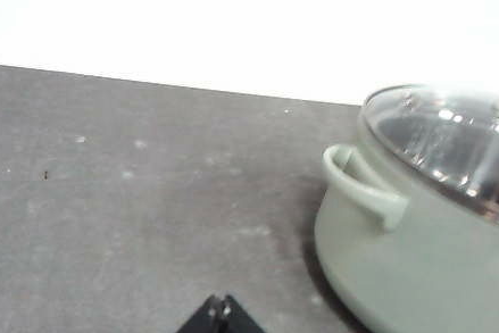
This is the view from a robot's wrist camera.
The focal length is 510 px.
Question: Tell me the sideways offset of the pot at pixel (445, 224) relative to the end effector.
Answer: 13.5 centimetres right.

Question: how far do the fingers have to go forward to get to the pot
Answer: About 17.2 centimetres.

